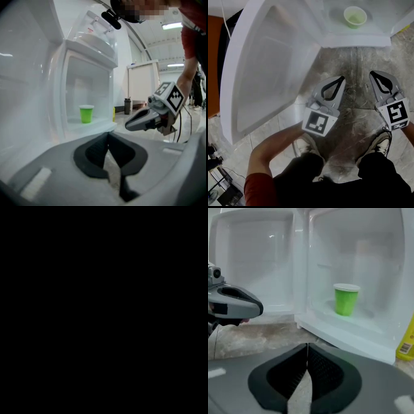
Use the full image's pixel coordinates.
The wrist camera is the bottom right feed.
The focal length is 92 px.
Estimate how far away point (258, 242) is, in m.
0.254
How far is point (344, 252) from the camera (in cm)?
33.5
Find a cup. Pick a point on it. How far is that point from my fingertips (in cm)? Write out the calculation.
Where the fingertips would meet: at (302, 341), depth ≈ 10.7 cm
Cup: at (346, 299), depth ≈ 23.1 cm
Forward = object depth - fingertip depth = 23.1 - 10.7 = 12.4 cm
Right of the fingertips ≈ 10.6 cm
Down from the fingertips ≈ -4.9 cm
Straight-line distance = sqrt(forward^2 + right^2 + down^2) = sqrt(12.4^2 + 10.6^2 + (-4.9)^2) = 17.0 cm
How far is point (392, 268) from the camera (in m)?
0.228
